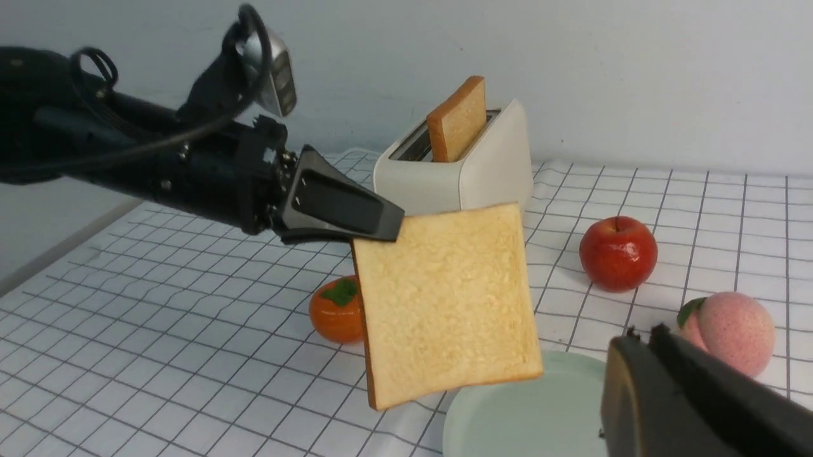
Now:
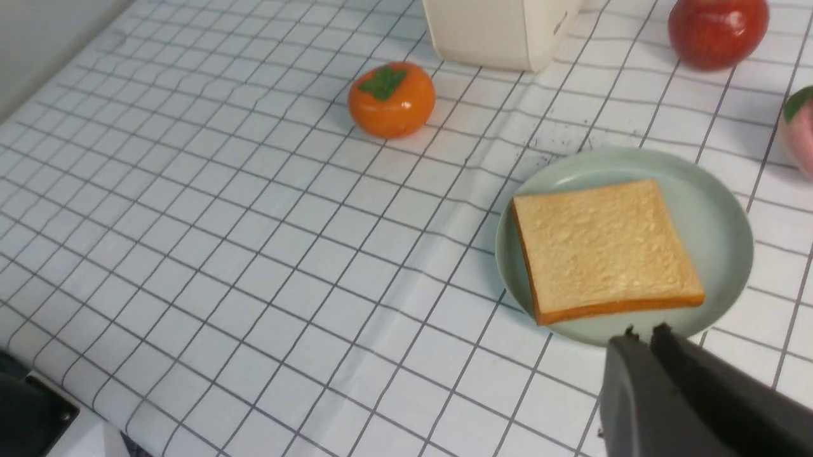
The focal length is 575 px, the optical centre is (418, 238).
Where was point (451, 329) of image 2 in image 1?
out of view
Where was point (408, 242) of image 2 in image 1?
[359, 442]
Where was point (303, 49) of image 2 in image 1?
[269, 266]
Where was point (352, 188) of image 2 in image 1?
[305, 390]
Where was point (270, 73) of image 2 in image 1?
[237, 285]
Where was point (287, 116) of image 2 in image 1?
[248, 323]
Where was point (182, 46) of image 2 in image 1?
[154, 261]
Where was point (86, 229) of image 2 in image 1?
[27, 430]
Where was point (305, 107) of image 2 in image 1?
[267, 315]
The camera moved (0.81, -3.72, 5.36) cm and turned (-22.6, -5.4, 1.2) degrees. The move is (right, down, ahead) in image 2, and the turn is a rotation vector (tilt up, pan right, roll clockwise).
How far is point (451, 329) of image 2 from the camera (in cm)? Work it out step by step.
Same point in image 1: out of view, so can't triangulate
Estimated depth ≈ 45.5 cm
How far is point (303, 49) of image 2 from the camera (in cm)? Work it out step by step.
Same point in image 1: (269, 266)
Lens distortion: small
Corrected for the turn = (269, 266) rotated by (22.6, 5.4, -1.2) degrees = (317, 35)
Shift in x = 317 − 303 = 14 px
Pixels from centre = 317 − 418 = -101 px
Depth = (focal length × move right − pixels from centre × move ahead) / shift = (575 × 0.81 − (-101) × 5.36) / 14 = (465.75 − (-541.36)) / 14 = 1007.11 / 14 = 71.9 cm
